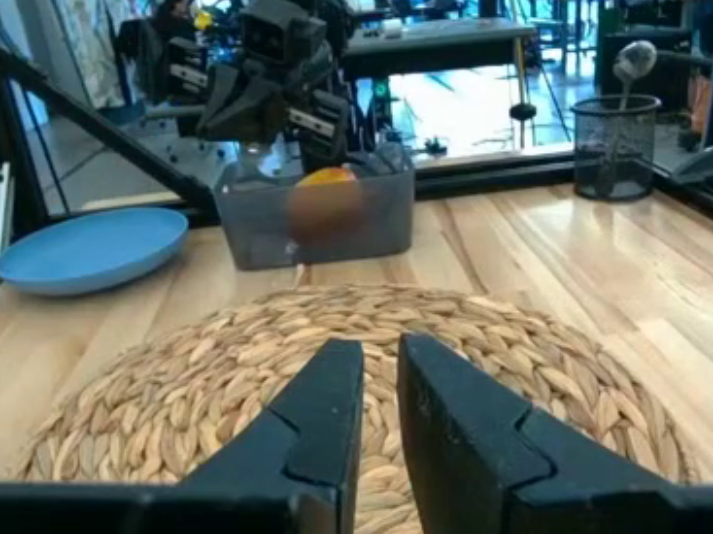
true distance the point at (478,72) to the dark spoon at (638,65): 52.9 centimeters
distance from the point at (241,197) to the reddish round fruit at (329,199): 8.1 centimeters
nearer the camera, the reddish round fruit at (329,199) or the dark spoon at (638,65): the reddish round fruit
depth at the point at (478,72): 124.1 centimeters
